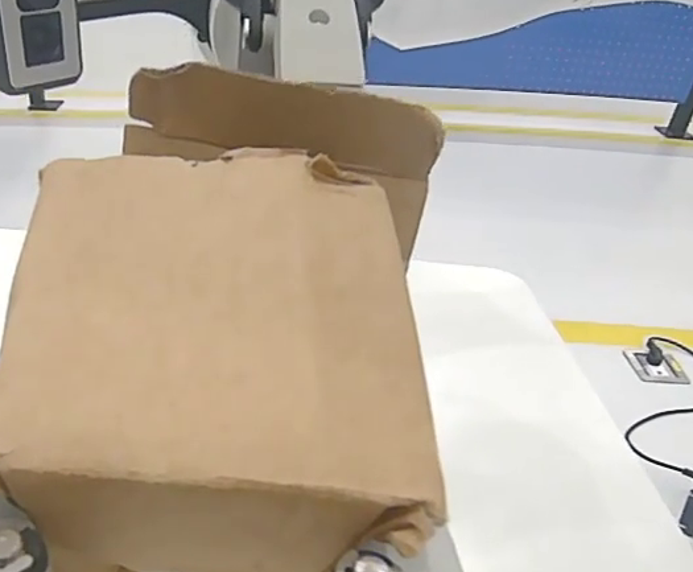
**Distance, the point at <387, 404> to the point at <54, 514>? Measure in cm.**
About 5.2 cm.

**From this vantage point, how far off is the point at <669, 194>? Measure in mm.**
About 2713 mm.

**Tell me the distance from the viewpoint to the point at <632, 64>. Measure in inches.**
About 128.2 in.

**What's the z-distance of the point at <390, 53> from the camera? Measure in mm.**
About 3119 mm.

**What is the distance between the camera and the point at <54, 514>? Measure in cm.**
About 8.2 cm.

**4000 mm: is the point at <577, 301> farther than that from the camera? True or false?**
False.

